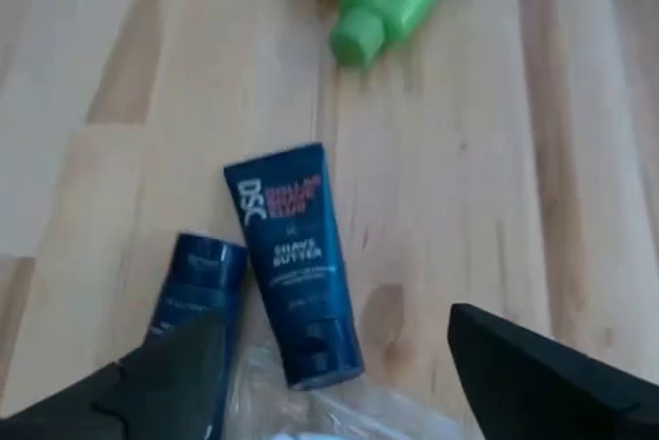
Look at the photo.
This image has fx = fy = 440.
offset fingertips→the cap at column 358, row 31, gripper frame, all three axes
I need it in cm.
Right 1 centimeter; up 8 centimeters; forward 12 centimeters.
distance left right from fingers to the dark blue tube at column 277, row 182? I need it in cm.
Left 2 centimeters.
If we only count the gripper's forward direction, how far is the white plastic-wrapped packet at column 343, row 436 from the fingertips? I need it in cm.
3 centimeters.
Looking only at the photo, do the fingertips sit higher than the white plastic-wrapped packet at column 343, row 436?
Yes.
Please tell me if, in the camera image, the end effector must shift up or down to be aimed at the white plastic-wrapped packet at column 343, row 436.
Down.
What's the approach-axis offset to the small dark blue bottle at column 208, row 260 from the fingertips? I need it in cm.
5 centimeters.
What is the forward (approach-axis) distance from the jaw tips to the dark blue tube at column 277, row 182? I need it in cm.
9 centimeters.
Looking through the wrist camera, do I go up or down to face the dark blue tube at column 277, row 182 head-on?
Up.
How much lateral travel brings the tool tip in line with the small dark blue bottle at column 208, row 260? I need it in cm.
Left 5 centimeters.
